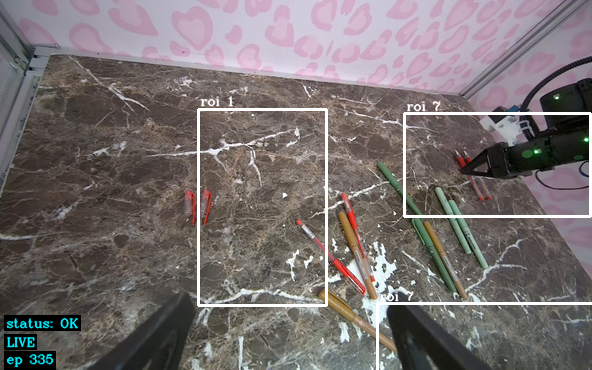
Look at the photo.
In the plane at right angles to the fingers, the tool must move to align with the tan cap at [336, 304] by 0.07 m to the right and 0.20 m down.
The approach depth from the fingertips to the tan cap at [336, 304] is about 0.14 m.
